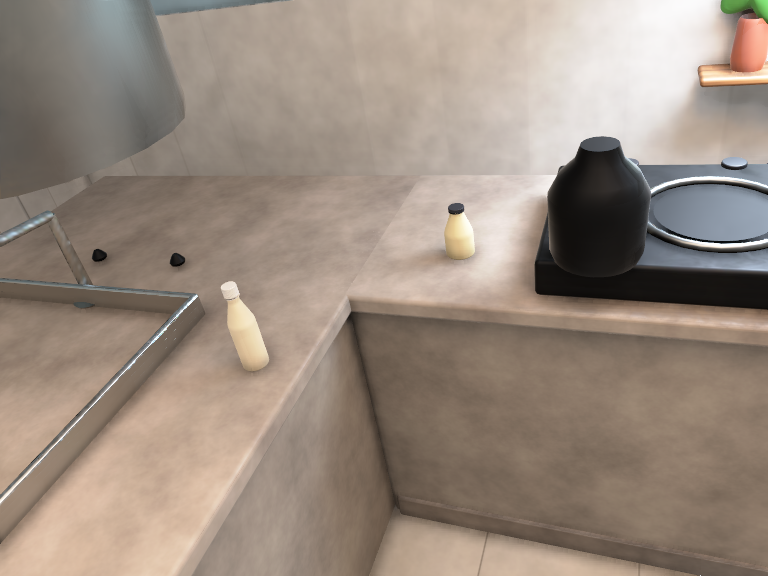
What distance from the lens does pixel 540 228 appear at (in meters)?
1.555

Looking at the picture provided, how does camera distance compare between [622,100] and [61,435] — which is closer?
[61,435]

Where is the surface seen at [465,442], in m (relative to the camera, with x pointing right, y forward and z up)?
(0.219, 1.649, -0.415)

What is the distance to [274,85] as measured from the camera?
92.57 inches

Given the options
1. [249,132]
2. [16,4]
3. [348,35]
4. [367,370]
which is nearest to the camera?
[16,4]

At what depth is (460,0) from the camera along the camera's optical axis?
195.7 cm

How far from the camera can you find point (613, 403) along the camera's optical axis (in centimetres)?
140.2

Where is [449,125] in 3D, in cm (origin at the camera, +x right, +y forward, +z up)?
(23.6, 221.4, 58.5)

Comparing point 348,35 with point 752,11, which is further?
point 348,35

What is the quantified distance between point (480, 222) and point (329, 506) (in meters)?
0.814

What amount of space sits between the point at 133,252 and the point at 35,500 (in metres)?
0.887

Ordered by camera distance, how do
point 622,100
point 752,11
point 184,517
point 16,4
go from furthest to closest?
point 622,100 > point 752,11 > point 184,517 > point 16,4

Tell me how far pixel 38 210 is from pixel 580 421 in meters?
2.466

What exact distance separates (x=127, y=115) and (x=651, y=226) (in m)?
1.026

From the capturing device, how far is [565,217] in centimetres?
115.3

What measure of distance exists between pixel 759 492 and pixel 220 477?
1.208 m

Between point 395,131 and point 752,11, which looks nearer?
point 752,11

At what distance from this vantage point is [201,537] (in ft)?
3.180

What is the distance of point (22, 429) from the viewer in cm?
123.4

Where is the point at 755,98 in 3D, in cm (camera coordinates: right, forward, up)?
(111.6, 184.6, 56.9)

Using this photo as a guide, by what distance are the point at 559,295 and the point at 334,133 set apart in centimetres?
136.8

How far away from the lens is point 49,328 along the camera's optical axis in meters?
1.533

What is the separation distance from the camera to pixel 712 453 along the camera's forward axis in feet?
4.566
